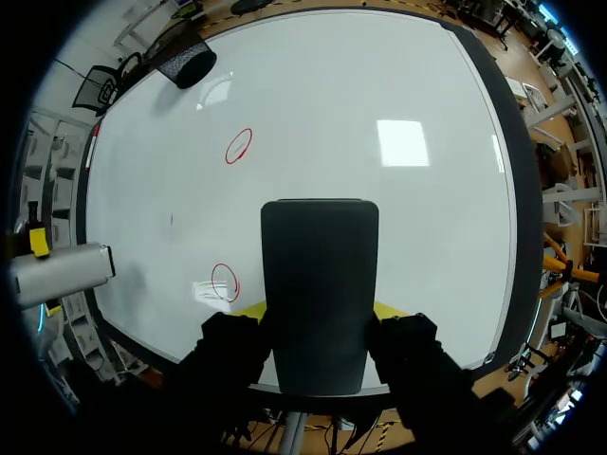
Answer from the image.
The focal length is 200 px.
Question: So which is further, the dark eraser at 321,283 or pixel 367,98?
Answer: Pixel 367,98

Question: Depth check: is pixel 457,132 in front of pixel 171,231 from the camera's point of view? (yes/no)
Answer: Yes

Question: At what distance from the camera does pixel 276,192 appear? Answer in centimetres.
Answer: ~19.5 cm

